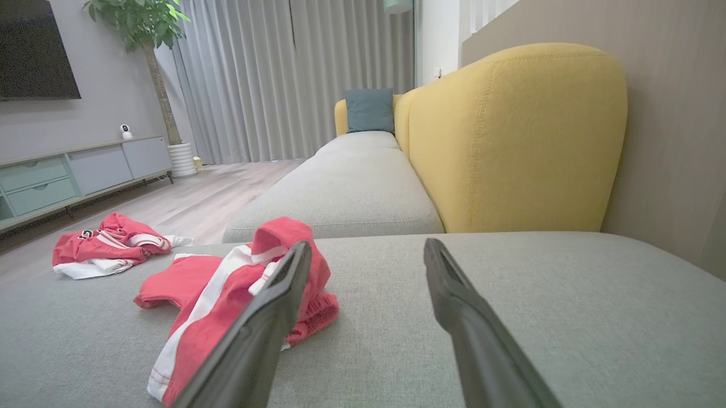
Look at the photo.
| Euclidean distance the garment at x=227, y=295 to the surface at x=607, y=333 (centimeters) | 33.9 |
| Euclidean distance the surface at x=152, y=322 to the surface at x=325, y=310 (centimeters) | 20.1 |
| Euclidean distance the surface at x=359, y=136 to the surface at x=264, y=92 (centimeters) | 209.3 |
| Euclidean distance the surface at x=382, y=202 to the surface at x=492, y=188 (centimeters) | 26.4 |
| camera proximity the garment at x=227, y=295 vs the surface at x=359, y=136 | garment at x=227, y=295 |
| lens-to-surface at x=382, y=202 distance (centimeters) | 71.9 |
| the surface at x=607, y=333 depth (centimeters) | 24.6 |
